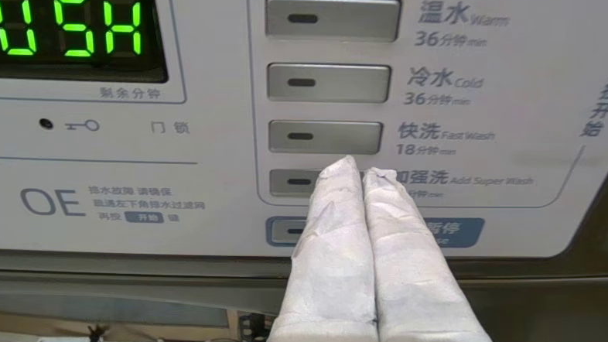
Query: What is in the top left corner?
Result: It is a digital display with glowing green characters.
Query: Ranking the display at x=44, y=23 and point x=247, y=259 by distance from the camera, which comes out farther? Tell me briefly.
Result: Point x=247, y=259, it's more distant.
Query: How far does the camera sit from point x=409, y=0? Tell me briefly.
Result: I'd estimate 112 mm.
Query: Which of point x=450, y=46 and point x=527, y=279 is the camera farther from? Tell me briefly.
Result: Point x=527, y=279.
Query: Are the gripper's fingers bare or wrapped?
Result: The gripper's fingers are wrapped in a wrinkled white covering.
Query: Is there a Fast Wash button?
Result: Yes, there is.
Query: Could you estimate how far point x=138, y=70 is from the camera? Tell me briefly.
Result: Estimated at 122 mm.
